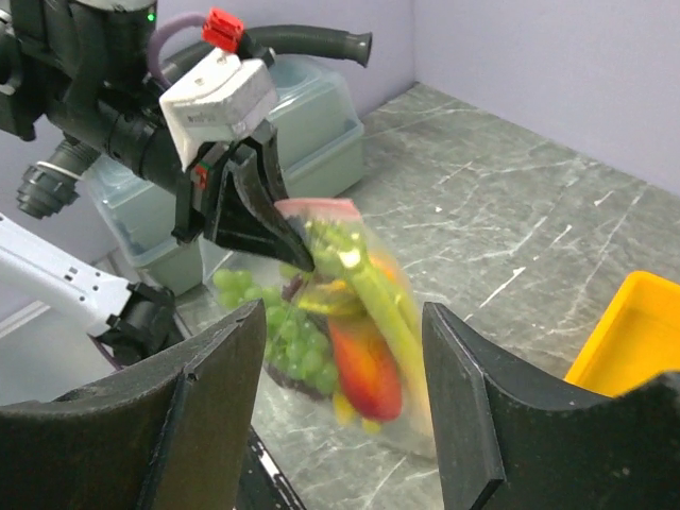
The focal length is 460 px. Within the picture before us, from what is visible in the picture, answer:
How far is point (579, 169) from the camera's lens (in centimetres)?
76.9

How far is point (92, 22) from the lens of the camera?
25.7cm

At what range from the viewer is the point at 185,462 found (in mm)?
83

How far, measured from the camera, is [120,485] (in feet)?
0.205

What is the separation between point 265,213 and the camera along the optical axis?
0.321m

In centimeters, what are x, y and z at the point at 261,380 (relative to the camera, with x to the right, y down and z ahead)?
(-10.5, 17.0, 62.9)

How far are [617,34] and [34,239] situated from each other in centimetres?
80.2

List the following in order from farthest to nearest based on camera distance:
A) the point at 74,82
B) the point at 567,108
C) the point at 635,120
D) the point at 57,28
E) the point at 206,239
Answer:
the point at 567,108, the point at 635,120, the point at 206,239, the point at 74,82, the point at 57,28

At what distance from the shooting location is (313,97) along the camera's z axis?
0.695 m

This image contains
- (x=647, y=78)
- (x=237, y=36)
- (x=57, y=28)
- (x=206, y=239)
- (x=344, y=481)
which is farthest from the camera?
(x=647, y=78)

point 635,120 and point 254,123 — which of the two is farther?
point 635,120

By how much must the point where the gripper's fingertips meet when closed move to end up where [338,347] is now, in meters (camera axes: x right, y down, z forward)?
(-0.003, 0.058, 0.228)

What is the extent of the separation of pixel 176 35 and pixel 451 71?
21.40 inches

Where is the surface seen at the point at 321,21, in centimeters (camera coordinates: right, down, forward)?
(-3.4, -43.7, 86.2)

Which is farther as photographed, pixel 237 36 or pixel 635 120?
pixel 635 120

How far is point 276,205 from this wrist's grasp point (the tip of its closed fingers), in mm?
194

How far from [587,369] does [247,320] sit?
487 millimetres

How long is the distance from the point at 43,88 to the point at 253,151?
0.476 ft

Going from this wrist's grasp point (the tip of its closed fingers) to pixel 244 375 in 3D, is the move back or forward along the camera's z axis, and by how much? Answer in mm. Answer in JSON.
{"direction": "back", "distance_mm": 25}

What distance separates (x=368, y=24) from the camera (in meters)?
0.922

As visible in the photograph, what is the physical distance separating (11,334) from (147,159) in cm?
65.4

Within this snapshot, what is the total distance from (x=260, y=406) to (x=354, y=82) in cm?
67.5

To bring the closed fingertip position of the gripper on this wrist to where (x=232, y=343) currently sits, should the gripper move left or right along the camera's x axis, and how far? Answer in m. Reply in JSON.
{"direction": "left", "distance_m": 0.027}

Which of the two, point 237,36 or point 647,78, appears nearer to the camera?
point 237,36

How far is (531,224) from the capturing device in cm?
71.3

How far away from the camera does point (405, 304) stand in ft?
1.101

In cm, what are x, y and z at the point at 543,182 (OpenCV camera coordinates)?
(34.6, -12.4, 76.6)
